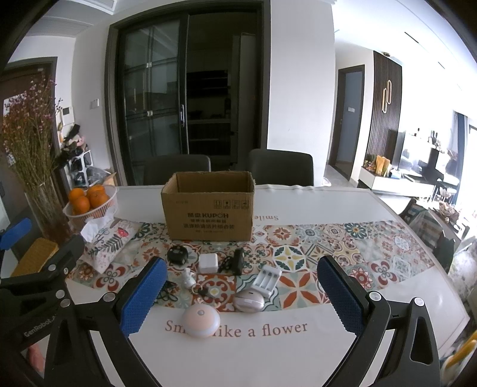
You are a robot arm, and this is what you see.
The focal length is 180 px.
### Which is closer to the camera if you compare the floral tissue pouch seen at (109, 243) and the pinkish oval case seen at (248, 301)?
pinkish oval case

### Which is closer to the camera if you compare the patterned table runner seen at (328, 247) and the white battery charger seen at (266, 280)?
white battery charger

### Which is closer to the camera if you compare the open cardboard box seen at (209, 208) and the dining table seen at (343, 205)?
open cardboard box

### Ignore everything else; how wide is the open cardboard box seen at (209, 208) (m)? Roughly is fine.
0.23

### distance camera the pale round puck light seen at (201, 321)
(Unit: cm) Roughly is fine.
27

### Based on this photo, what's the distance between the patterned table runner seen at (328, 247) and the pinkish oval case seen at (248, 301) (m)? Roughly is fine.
0.29

